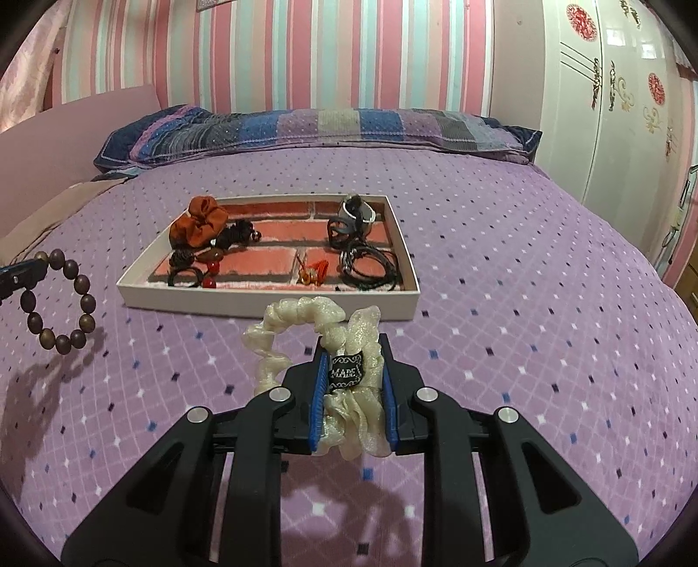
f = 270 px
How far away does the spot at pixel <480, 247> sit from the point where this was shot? 354 mm
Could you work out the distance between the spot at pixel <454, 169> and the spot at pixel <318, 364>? 779 mm
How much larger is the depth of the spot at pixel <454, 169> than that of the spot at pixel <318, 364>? 616 mm
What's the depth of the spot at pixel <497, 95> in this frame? 1151 mm
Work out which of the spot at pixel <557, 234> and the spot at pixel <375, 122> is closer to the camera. the spot at pixel <557, 234>
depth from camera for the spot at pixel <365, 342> 107 mm
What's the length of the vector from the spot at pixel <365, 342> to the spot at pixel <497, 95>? 1766 mm
